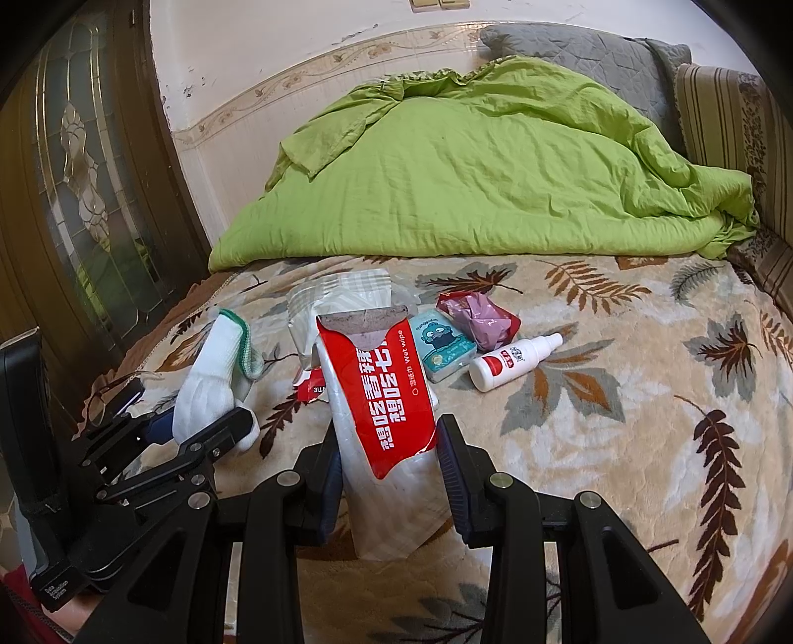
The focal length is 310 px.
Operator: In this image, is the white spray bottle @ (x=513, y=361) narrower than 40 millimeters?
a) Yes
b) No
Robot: a
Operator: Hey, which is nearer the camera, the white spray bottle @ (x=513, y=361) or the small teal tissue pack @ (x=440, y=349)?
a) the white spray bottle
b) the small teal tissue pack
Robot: a
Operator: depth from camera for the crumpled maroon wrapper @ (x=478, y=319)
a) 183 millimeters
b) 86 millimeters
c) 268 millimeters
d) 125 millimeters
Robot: c
